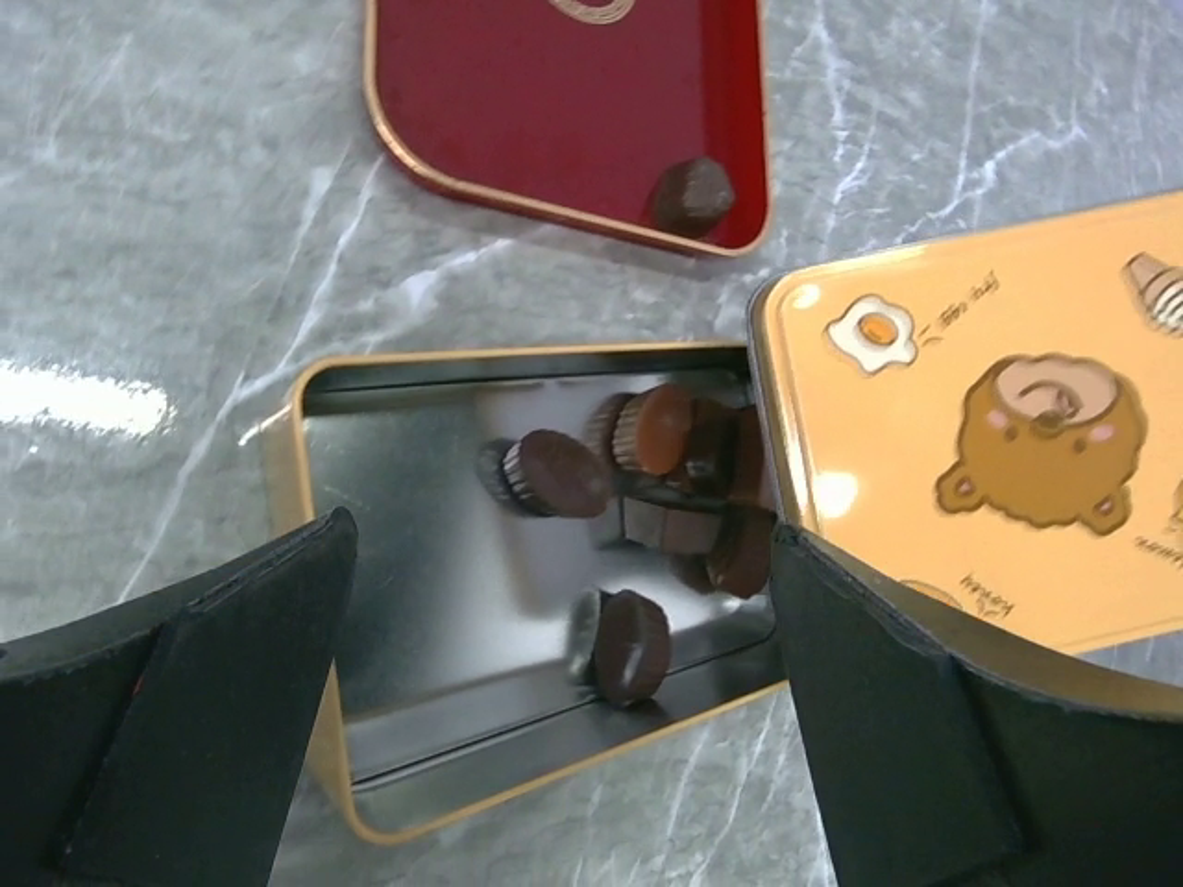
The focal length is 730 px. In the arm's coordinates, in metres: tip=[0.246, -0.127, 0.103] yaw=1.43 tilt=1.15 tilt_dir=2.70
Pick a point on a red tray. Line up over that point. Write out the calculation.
Red tray: at (527, 109)
Where the gripper would land: (409, 545)
Offset right in the image ≈ 0.032 m
Offset up in the image ≈ 0.158 m
Image right, in the arm's axes = (cos(yaw), sin(yaw)) = (cos(1.43), sin(1.43)) = (0.140, 0.990)
Image up, in the arm's axes = (-sin(yaw), cos(yaw)) = (-0.990, 0.140)
Move = offset right * image right + offset up * image up = 0.032 * (0.140, 0.990) + 0.158 * (-0.990, 0.140) = (-0.152, 0.054) m
Target = tip + move = (0.246, -0.127) + (-0.152, 0.054) = (0.094, -0.073) m
Distance to move = sqrt((-0.152)^2 + 0.054^2) = 0.161 m
Lined up before the move (within 0.02 m)? 0.161 >= 0.02, so no
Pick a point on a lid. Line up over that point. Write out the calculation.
Lid: at (971, 396)
Where the gripper would land: (409, 545)
Offset right in the image ≈ 0.102 m
Offset up in the image ≈ 0.038 m
Image right, in the arm's axes = (cos(yaw), sin(yaw)) = (cos(1.43), sin(1.43)) = (0.140, 0.990)
Image up, in the arm's axes = (-sin(yaw), cos(yaw)) = (-0.990, 0.140)
Move = offset right * image right + offset up * image up = 0.102 * (0.140, 0.990) + 0.038 * (-0.990, 0.140) = (-0.023, 0.106) m
Target = tip + move = (0.246, -0.127) + (-0.023, 0.106) = (0.223, -0.021) m
Distance to move = sqrt((-0.023)^2 + 0.106^2) = 0.108 m
Lined up before the move (within 0.02 m)? 0.108 >= 0.02, so no
